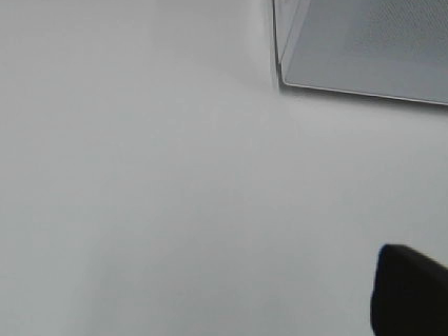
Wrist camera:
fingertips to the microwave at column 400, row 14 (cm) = 42.6
